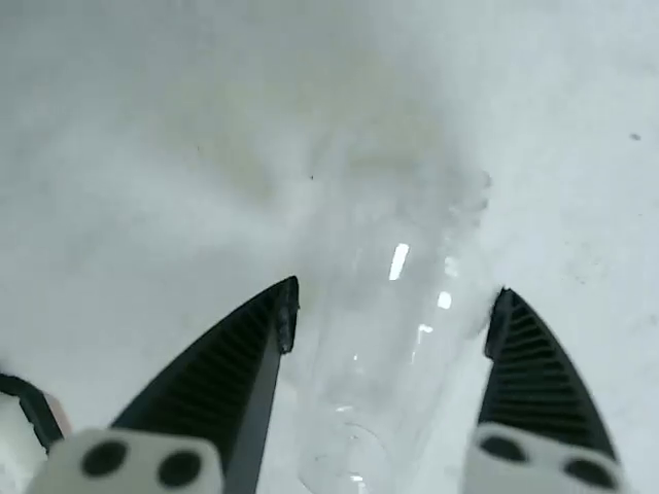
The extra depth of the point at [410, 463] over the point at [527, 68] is 2.7 in.
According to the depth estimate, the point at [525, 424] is 3.3 in from the camera.
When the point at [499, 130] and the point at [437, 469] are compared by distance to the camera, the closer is the point at [499, 130].
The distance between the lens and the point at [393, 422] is 6.8 in.
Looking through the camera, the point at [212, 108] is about 5.0 in away.
